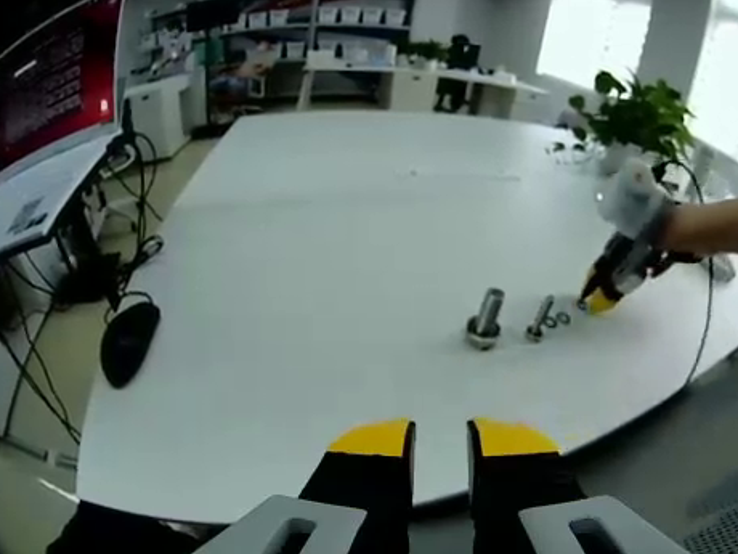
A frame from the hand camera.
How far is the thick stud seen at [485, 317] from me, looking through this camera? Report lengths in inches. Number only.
12.7
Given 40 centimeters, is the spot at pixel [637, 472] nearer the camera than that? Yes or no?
Yes
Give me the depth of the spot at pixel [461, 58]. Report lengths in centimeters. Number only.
304.5
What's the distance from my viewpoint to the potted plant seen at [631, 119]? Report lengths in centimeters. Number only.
67.2
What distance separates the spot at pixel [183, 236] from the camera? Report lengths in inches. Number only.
19.5
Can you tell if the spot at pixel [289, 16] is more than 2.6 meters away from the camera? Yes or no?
Yes
